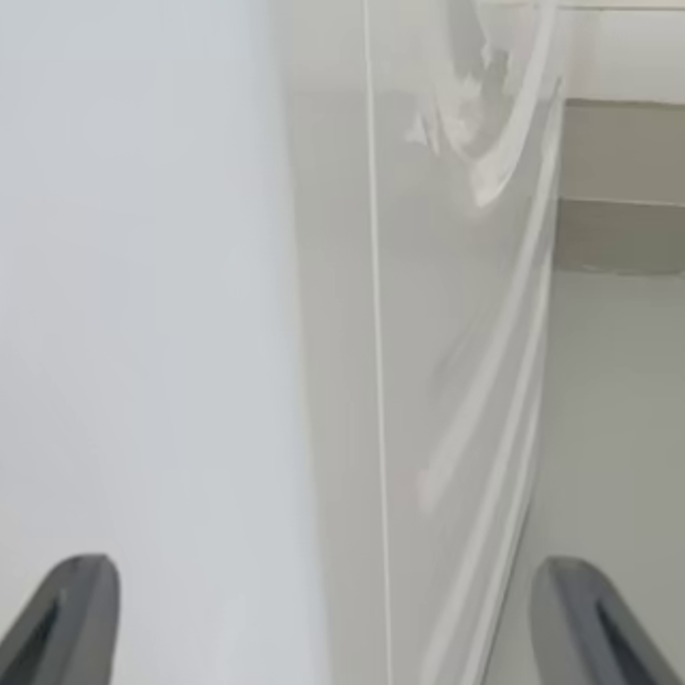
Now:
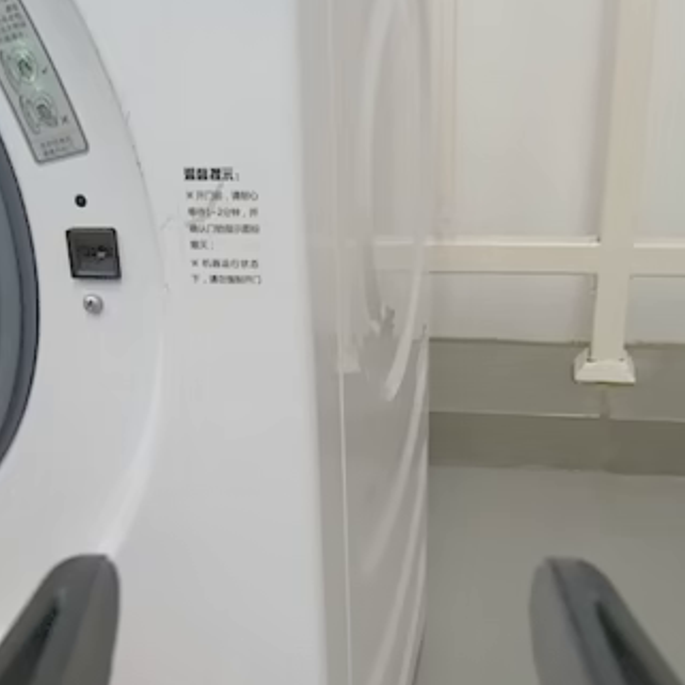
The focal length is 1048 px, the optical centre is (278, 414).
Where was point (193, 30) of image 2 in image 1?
out of view
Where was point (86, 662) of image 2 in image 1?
on the gripper
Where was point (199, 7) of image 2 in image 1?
out of view
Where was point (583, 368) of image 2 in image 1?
out of view
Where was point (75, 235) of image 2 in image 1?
out of view
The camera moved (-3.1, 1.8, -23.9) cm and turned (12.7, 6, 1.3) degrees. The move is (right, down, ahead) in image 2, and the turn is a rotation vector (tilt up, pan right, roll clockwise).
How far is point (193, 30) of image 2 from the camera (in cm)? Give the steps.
In image 1: out of view, so can't triangulate
Depth by eye ≈ 37.9 cm
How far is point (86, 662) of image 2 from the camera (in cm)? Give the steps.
In image 1: it moves with the camera, so can't triangulate
Depth by eye ≈ 9.2 cm
